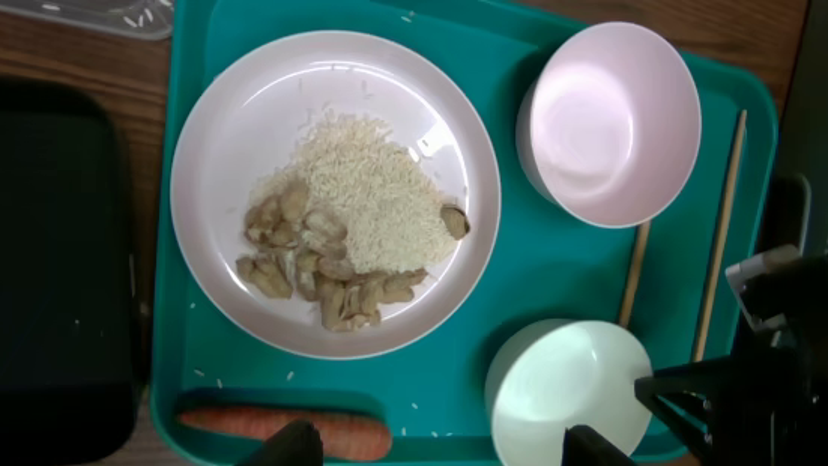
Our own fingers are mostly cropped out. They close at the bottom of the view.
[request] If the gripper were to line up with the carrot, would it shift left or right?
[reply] Left.
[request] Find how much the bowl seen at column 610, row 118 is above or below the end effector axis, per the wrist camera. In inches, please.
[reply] 0.8in up.
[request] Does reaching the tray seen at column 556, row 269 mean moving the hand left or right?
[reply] Right.
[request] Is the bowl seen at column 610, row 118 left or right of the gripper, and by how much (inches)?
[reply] 4.5in right.
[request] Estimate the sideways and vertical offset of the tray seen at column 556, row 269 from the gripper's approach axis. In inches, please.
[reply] 3.2in right and 3.1in down.
